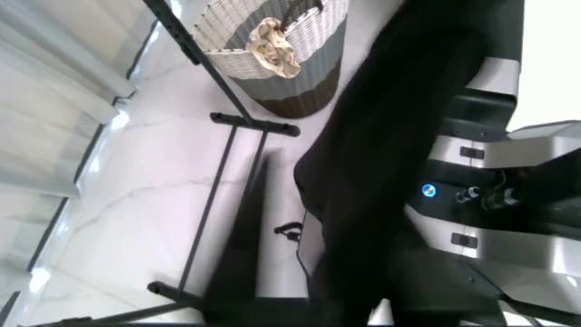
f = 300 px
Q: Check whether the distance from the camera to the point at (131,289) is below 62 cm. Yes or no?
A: no
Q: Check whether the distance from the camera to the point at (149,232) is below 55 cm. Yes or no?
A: no
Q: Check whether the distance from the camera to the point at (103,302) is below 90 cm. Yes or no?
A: no
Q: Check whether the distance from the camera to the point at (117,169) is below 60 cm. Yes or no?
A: no
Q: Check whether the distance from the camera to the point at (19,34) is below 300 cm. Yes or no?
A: yes
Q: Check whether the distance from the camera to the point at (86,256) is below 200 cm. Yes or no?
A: yes
